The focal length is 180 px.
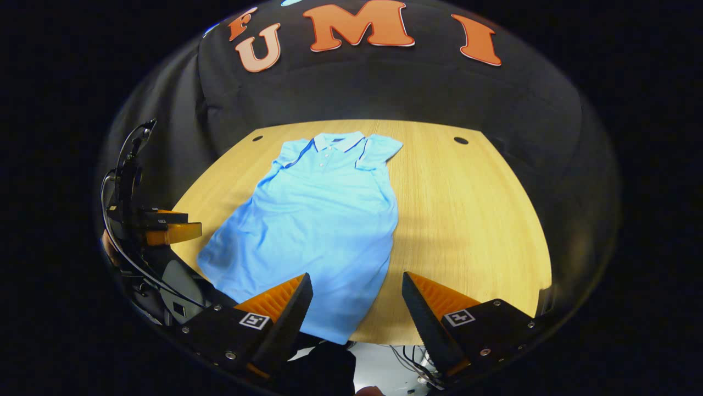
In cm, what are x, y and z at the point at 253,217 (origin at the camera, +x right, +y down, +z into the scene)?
(-20.0, 3.5, 31.5)

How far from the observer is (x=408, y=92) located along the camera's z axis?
0.50 m

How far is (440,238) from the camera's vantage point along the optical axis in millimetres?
260

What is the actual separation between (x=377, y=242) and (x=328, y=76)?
649 mm

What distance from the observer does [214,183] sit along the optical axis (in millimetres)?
464

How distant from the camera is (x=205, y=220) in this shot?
34.3cm

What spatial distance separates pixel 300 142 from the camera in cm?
52.5

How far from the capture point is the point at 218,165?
559 mm

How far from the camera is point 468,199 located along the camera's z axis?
309 millimetres

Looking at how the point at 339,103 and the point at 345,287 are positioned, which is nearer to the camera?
the point at 345,287

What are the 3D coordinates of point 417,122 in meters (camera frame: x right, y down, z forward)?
(0.257, -0.360, 0.604)

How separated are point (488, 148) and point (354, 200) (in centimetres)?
51.8

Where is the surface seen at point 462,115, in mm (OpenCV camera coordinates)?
(421, -381, 507)

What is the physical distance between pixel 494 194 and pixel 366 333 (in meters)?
0.40

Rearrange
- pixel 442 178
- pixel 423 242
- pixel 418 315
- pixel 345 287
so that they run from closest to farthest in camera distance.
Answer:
pixel 418 315 → pixel 345 287 → pixel 423 242 → pixel 442 178

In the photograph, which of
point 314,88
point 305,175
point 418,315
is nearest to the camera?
point 418,315

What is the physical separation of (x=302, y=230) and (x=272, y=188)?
0.517ft

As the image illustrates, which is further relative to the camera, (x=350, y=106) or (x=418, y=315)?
(x=350, y=106)

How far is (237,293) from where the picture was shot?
205 millimetres

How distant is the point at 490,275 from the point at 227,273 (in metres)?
0.44

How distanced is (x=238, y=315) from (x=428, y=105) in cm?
74.6

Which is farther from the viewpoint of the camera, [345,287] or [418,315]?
[345,287]

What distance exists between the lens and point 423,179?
364 millimetres
